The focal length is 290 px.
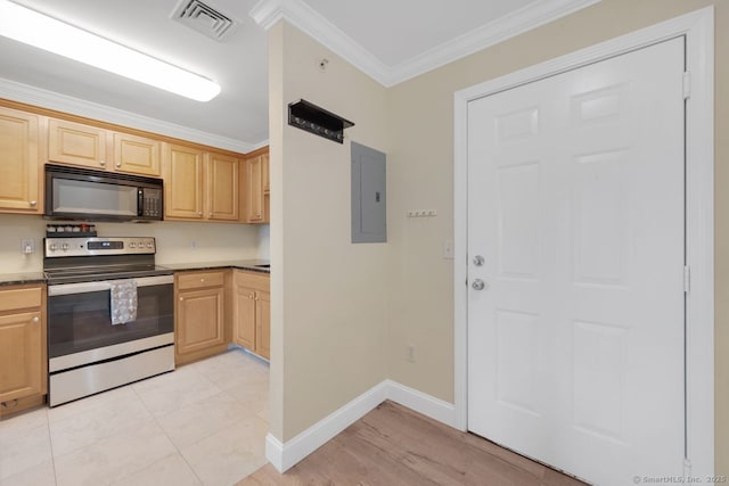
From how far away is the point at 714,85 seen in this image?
1195 millimetres

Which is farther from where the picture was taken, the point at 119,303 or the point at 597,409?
the point at 119,303

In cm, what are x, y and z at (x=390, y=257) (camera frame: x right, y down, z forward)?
(20, 11, 224)

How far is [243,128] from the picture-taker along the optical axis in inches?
124

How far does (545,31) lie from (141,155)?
3365 mm

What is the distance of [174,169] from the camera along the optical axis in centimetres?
302

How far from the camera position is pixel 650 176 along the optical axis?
1318 millimetres

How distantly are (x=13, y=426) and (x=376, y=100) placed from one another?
3247mm

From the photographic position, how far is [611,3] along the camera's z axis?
1.41 meters

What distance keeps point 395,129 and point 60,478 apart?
2.79 m

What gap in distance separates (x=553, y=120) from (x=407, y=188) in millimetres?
934

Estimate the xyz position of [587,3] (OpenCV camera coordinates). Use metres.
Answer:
(1.11, -1.19, 1.46)

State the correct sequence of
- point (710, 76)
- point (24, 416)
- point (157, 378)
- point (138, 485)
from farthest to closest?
1. point (157, 378)
2. point (24, 416)
3. point (138, 485)
4. point (710, 76)

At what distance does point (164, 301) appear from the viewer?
2.66 m

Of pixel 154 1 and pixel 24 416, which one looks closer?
pixel 154 1

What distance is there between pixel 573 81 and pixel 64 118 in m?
3.67

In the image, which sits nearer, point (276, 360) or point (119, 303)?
point (276, 360)

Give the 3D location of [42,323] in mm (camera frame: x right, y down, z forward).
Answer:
(-2297, 577, 2088)

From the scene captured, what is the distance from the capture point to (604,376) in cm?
143

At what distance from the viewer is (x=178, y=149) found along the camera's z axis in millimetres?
3055

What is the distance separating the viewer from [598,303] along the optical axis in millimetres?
1447

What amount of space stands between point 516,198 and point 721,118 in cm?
79

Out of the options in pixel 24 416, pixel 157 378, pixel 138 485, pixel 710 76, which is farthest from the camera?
pixel 157 378
